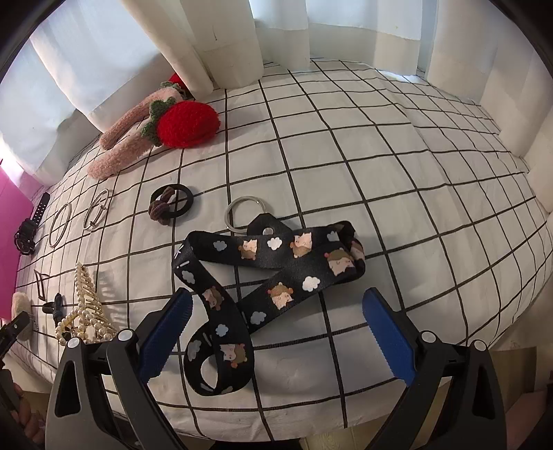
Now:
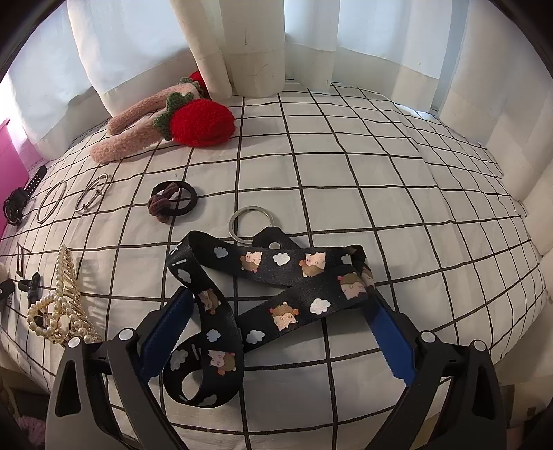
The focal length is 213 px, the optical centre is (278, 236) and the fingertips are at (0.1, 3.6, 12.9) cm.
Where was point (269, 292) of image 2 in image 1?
[266, 275]
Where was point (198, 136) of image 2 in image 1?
[185, 137]
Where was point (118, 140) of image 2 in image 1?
[111, 155]
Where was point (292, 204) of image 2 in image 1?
[282, 188]
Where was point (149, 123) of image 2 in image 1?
[137, 134]
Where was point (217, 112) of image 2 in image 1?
[199, 111]
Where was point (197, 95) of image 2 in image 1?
[179, 97]
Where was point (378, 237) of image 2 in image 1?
[369, 209]
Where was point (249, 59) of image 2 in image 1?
[222, 52]
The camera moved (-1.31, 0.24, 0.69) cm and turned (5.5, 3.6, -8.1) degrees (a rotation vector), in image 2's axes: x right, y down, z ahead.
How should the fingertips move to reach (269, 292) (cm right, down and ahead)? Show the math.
Same point in image 1: (266, 275)
Lens distortion: small
With the camera's turn undone = (266, 275) rotated by (-5.5, -3.6, 8.1) degrees = (245, 294)
Parallax in x = 245 - 269 = -24 px
Pixels from centre = 245 - 278 = -33 px
Depth = (focal length * move right - pixels from centre * move ahead) / parallax = (213 * (-1.31) - (-33) * 0.69) / (-24) = (-279.03 - (-22.77)) / (-24) = -256.26 / (-24) = 10.7 cm
Right of the camera = (x - centre x) * depth / focal length = (269 - 278) * 10.7 / 213 = -0.5 cm
Down from the camera = (y - centre y) * depth / focal length = (292 - 236) * 10.7 / 213 = 2.8 cm
Offset = (right, down, depth) - fingertips = (-0.5, 2.8, 10.7) - (0.1, 3.6, 12.9) = (-0.6, -0.8, -2.2) cm
Is that point where the fingertips would close? maybe
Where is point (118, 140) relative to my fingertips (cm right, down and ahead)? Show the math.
Same point in image 1: (111, 155)
Lens distortion: too large to triangulate
Depth by eye ≈ 16.0 cm
Right of the camera ≈ -17.0 cm
Down from the camera ≈ -10.1 cm
Offset = (right, down, depth) - fingertips = (-17.0, -10.1, 16.0) - (0.1, 3.6, 12.9) = (-17.1, -13.7, 3.1) cm
Is that point where the fingertips would close? no
